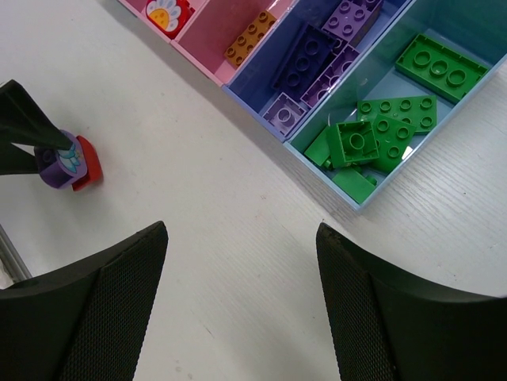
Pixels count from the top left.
Prompt: If this photo were flipped vertically, top to bottom, would the orange lego at (x=248, y=38) be on the right or left side of the red lego at (x=169, y=13)?
Response: Right

Prompt: Looking through the back of a transparency of this image, is the red lego at (x=169, y=13) on the right or left of the orange lego at (x=248, y=38)?
Response: Right

